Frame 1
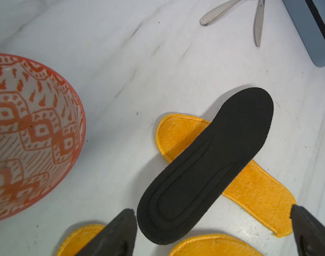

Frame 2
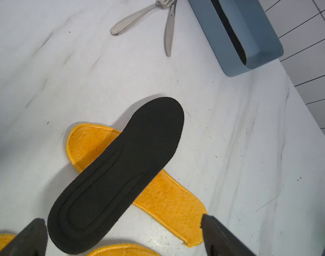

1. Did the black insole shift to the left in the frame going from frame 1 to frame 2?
Yes
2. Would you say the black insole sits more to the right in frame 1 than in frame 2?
Yes
